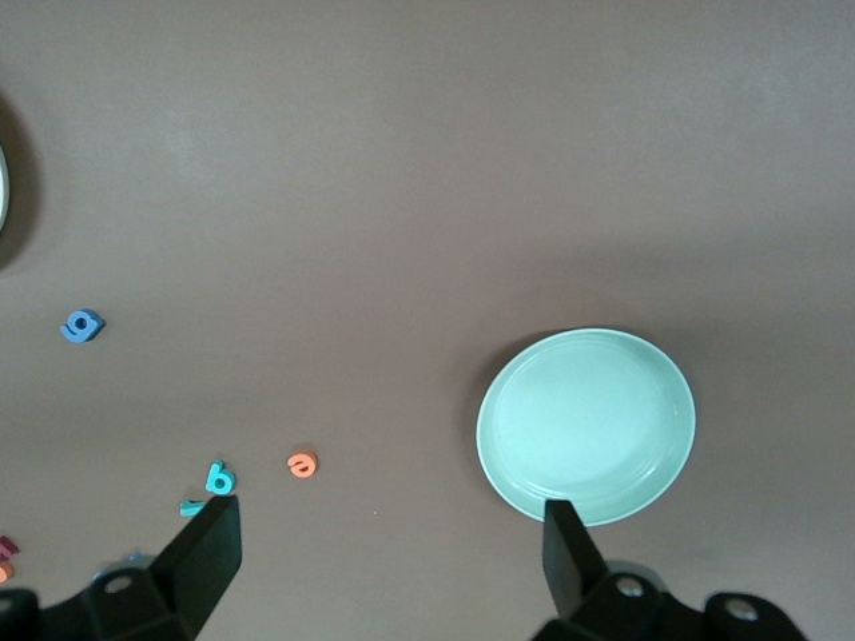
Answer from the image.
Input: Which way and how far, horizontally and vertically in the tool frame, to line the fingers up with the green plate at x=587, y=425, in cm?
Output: Right by 16.2 centimetres and down by 7.5 centimetres.
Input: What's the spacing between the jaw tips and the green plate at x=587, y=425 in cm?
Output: About 36.4 centimetres.
